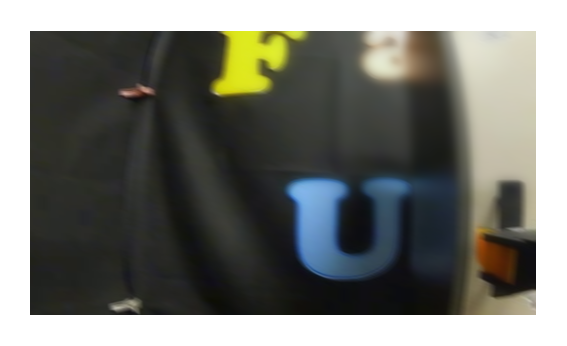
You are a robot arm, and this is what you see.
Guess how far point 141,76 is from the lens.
90.8 centimeters
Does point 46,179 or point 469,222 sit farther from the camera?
Point 46,179
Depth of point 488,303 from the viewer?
27.9 centimeters
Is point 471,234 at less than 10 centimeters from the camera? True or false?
False
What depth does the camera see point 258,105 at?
86.0 centimeters
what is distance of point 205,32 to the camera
94.1 centimeters
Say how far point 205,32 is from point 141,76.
27.6 centimeters
